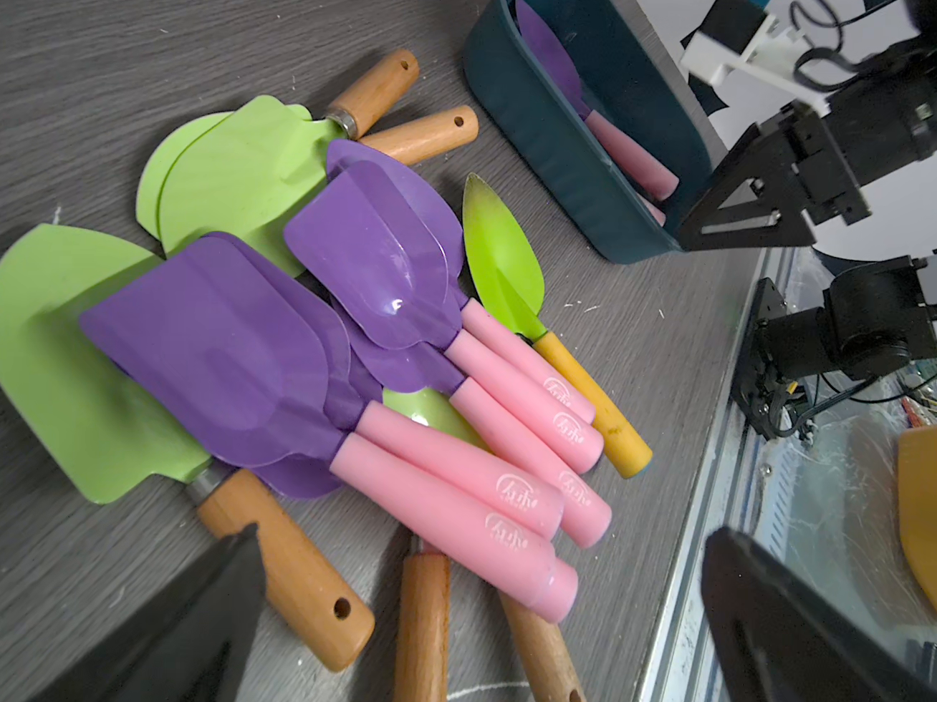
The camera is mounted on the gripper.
Suppose the yellow handle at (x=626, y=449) moved straight down the image without any sideways drift. Would it end up in the left half of the frame?
A: yes B: no
B

After a horizontal flip of this photo, the yellow handle would be on which side of the gripper: right or left?
A: left B: right
A

